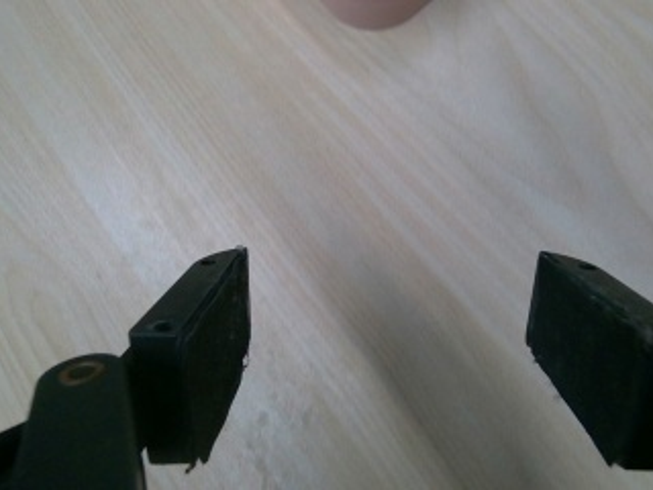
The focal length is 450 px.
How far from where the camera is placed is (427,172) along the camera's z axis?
0.482 feet

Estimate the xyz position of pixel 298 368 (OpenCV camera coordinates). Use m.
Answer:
(-0.009, 0.041, 0.147)

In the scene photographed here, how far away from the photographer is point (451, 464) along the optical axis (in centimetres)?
13.6

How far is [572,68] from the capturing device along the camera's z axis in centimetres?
14.3

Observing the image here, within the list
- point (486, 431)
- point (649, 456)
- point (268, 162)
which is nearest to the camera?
point (649, 456)

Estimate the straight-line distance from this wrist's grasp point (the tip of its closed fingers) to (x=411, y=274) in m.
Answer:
0.036

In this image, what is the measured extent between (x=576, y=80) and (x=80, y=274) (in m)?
0.183

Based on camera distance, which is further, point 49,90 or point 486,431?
point 49,90

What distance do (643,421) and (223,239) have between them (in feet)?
0.415

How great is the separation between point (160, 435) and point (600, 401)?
0.071 meters

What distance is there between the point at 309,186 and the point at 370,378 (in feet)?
0.220

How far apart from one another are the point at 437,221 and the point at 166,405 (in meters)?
0.105

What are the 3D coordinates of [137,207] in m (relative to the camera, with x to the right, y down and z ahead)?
(-0.067, -0.014, 0.161)

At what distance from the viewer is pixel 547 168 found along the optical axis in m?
0.141

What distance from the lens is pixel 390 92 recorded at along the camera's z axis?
151mm

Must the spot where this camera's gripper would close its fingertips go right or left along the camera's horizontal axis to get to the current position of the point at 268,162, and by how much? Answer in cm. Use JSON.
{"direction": "left", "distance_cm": 3.4}

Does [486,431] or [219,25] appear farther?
[219,25]

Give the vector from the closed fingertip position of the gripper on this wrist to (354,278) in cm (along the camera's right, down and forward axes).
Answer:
(-0.5, 0.5, 3.5)

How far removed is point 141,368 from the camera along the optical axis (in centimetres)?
6.4

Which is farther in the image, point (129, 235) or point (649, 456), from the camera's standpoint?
point (129, 235)

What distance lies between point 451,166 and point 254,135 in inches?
2.73

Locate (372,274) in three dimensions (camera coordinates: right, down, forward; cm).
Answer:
(1.5, 1.0, 14.7)

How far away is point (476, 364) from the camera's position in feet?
0.455

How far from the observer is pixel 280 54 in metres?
0.159

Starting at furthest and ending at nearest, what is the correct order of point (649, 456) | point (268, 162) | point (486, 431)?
point (268, 162) → point (486, 431) → point (649, 456)

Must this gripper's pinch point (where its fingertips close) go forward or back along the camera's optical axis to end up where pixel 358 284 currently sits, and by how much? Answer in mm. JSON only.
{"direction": "forward", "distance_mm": 35}

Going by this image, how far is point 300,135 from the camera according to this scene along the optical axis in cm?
15.5
